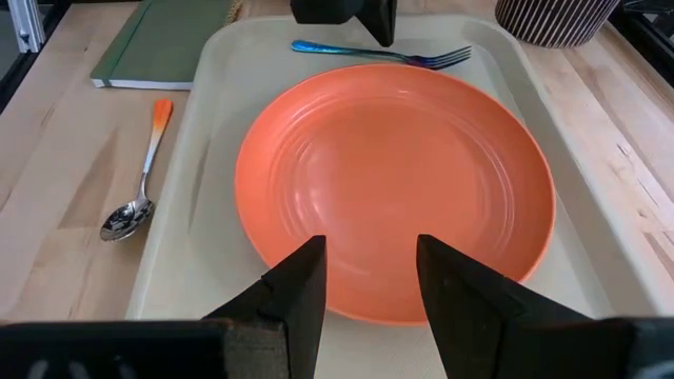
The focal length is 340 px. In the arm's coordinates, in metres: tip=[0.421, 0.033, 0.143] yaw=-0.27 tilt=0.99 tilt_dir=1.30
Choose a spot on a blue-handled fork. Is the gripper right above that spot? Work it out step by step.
Blue-handled fork: at (438, 62)
Where the gripper would land: (359, 345)
Gap right in the picture ≈ 0.099 m
Gap up in the picture ≈ 0.296 m
Picture right, in the arm's axes = (cos(yaw), sin(yaw)) = (cos(-0.27), sin(-0.27)) = (0.964, -0.267)
Picture up, in the arm's axes = (-sin(yaw), cos(yaw)) = (0.267, 0.964)
Move = gap right × picture right + gap up × picture up = 0.099 × (0.964, -0.267) + 0.296 × (0.267, 0.964) = (0.174, 0.259) m
New position = tip + move = (0.421, 0.033) + (0.174, 0.259) = (0.595, 0.292) m
Length of the move = √(0.174² + 0.259²) = 0.312 m
Lined up (within 0.02 m)? 0.312 ≥ 0.02, so no
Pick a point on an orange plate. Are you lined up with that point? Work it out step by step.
Orange plate: at (387, 156)
Where the gripper would land: (359, 345)
Gap right in the picture ≈ 0.028 m
Gap up in the picture ≈ 0.152 m
Picture right, in the arm's axes = (cos(yaw), sin(yaw)) = (cos(-0.27), sin(-0.27)) = (0.964, -0.267)
Picture up, in the arm's axes = (-sin(yaw), cos(yaw)) = (0.267, 0.964)
Move = gap right × picture right + gap up × picture up = 0.028 × (0.964, -0.267) + 0.152 × (0.267, 0.964) = (0.068, 0.139) m
New position = tip + move = (0.421, 0.033) + (0.068, 0.139) = (0.489, 0.172) m
Length of the move = √(0.068² + 0.139²) = 0.155 m
Lined up (within 0.02 m)? 0.155 ≥ 0.02, so no
